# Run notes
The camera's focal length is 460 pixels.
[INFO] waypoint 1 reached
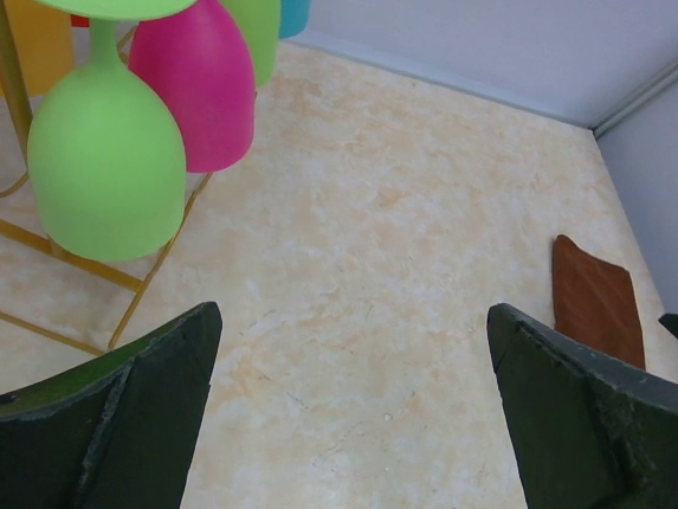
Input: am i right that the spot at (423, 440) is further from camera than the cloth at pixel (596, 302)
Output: no
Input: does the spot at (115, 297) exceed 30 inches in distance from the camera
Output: no
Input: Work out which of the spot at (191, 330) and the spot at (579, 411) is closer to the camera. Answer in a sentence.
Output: The spot at (579, 411) is closer.
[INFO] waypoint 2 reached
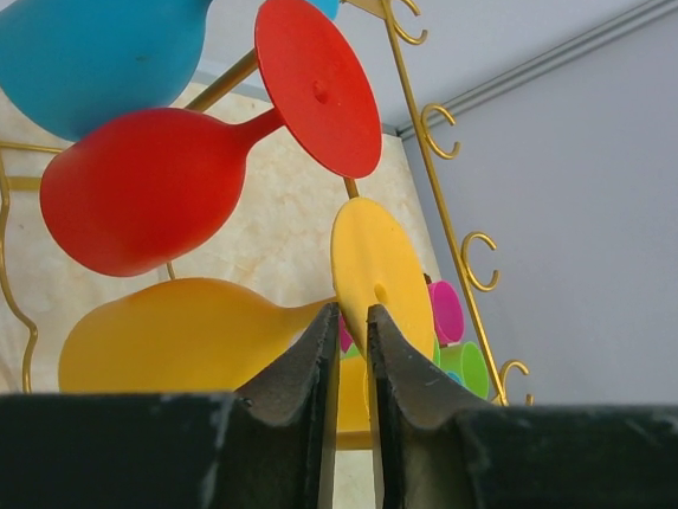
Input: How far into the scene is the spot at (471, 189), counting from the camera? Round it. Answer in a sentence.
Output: It's about 39 inches away.
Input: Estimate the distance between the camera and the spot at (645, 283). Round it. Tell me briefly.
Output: 32 inches or so.
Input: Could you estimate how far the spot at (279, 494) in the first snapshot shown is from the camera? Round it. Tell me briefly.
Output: Estimated at 17 inches.
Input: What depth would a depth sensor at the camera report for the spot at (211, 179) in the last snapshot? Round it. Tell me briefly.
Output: About 9 inches from the camera.
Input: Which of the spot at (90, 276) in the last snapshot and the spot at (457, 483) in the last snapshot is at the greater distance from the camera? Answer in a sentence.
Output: That would be the spot at (90, 276) in the last snapshot.
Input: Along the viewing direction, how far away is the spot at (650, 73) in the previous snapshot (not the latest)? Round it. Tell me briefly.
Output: Maybe 34 inches.
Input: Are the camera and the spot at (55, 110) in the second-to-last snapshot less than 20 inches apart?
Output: yes
